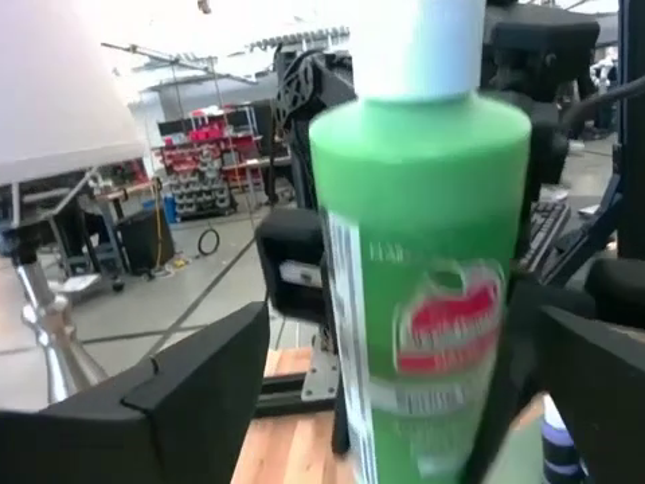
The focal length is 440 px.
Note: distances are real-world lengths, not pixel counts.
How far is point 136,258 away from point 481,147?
461.8cm

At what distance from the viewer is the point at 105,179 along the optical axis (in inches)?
180.21

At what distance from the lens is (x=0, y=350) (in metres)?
3.21

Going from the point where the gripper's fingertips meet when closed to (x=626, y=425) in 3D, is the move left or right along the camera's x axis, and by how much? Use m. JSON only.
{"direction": "right", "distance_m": 0.032}

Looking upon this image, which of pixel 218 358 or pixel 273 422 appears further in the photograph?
pixel 273 422

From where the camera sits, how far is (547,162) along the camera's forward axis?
156 mm

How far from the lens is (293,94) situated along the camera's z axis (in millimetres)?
478

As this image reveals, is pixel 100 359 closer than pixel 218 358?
No

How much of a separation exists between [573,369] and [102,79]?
1.406ft

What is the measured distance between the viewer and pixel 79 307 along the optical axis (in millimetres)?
3781

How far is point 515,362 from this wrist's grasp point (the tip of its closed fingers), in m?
0.06

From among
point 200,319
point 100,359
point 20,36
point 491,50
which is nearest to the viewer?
point 491,50

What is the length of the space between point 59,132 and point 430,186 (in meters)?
0.34

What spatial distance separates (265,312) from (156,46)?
5.92 m

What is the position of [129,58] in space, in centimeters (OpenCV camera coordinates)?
(-223.2, -214.0, 528.6)

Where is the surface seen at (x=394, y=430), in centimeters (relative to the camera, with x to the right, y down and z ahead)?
(1.9, 4.9, 11.1)

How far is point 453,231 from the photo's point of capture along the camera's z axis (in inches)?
3.30

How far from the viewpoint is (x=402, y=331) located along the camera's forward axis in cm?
9.8

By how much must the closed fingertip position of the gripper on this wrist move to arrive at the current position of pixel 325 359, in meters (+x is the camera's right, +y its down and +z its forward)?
(-0.014, 0.160, 0.559)

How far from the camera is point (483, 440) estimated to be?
120 millimetres

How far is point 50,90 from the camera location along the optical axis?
345mm

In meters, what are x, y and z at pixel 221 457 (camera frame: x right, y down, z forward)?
(-0.019, 0.040, 0.082)

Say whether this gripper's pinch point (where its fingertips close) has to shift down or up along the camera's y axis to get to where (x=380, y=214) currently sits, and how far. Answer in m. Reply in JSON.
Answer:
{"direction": "up", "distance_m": 0.025}

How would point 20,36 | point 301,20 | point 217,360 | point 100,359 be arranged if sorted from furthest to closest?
1. point 301,20
2. point 100,359
3. point 20,36
4. point 217,360

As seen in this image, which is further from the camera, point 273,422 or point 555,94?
point 273,422

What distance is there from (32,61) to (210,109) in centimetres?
543.3
